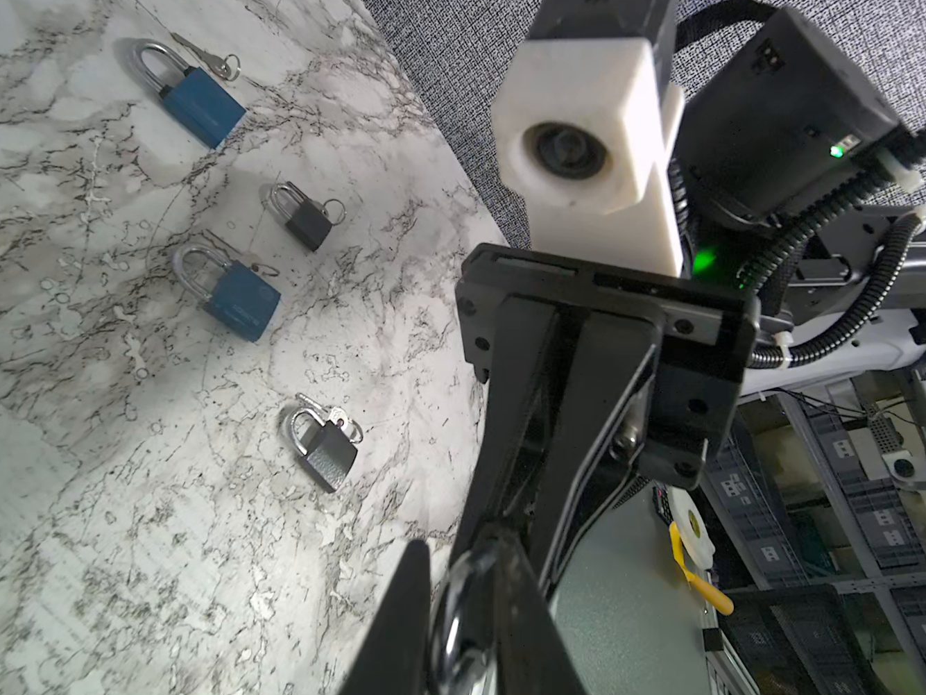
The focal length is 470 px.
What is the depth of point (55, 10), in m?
0.271
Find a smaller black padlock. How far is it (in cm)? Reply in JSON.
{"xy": [304, 216], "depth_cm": 35.9}
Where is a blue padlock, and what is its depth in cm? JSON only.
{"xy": [240, 303], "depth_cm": 27.8}
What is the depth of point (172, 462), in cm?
22.9
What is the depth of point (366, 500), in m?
0.312
